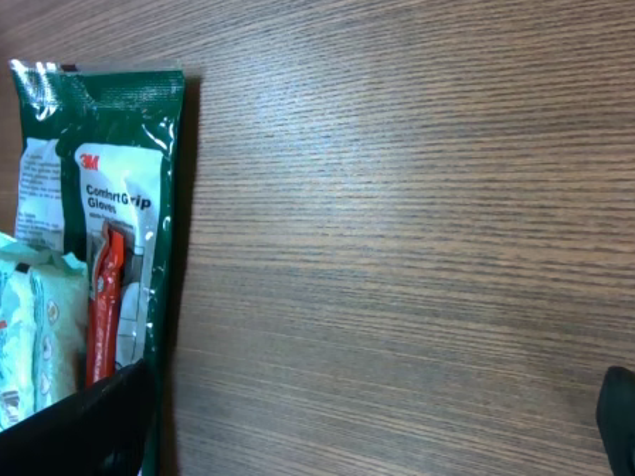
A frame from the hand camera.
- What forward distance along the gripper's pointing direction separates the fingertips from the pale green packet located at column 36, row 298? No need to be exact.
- 5 in
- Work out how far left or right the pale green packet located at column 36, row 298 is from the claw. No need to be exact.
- 7 in left
